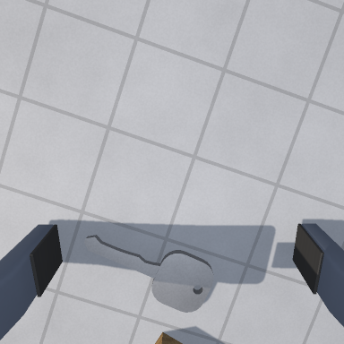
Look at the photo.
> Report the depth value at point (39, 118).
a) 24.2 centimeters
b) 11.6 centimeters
b) 11.6 centimeters
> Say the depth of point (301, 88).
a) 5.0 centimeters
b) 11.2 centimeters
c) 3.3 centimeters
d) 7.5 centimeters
b) 11.2 centimeters
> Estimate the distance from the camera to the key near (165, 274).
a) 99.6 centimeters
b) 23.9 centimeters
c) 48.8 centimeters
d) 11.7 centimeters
d) 11.7 centimeters
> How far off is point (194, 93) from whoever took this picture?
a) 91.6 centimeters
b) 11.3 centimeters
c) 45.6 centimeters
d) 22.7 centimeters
b) 11.3 centimeters
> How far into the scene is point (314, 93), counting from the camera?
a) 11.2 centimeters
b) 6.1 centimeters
a) 11.2 centimeters
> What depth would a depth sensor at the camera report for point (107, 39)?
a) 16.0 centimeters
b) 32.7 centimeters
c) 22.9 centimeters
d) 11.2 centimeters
d) 11.2 centimeters
